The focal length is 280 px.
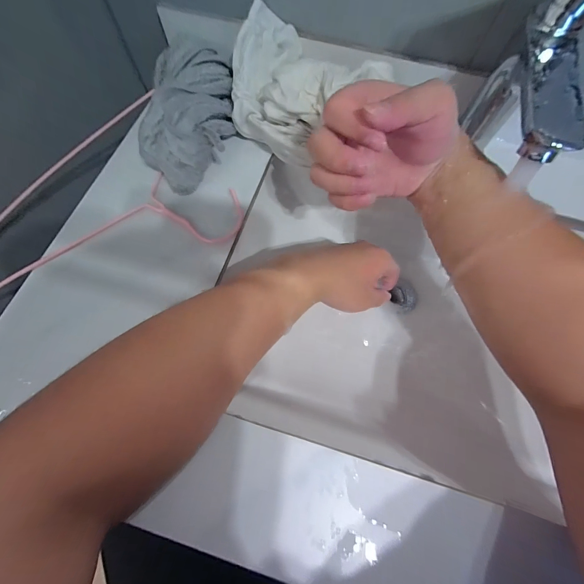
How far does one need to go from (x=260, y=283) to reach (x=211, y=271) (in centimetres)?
6.8

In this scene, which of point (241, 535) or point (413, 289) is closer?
point (241, 535)

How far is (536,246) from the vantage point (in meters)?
0.21

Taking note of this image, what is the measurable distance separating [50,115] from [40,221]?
0.15 meters

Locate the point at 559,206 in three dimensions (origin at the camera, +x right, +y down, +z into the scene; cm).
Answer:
(41.2, -13.2, 42.8)

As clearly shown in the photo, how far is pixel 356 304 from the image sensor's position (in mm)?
290

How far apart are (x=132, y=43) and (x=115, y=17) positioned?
2.8 centimetres

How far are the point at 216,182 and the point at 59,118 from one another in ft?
0.90

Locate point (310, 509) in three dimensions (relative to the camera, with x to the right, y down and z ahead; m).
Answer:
(0.015, 0.169, 0.216)

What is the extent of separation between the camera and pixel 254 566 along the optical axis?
19.8 centimetres

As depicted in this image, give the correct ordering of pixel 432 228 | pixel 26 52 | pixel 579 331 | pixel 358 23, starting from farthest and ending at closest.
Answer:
pixel 358 23 > pixel 26 52 > pixel 432 228 > pixel 579 331

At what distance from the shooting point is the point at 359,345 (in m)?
0.39

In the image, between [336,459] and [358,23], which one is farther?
[358,23]

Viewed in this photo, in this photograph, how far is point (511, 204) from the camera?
216 mm

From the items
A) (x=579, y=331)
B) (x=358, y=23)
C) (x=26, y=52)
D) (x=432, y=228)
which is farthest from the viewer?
(x=358, y=23)

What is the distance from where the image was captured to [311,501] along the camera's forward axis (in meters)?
0.22

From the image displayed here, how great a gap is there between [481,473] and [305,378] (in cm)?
19.3

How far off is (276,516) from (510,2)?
0.48m

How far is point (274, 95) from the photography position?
26.7 centimetres

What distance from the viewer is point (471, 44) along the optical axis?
282mm

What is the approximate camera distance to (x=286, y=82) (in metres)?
0.26

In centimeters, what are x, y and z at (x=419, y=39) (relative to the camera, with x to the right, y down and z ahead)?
(13.3, -26.4, 29.0)

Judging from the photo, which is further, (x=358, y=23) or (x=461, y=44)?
(x=358, y=23)
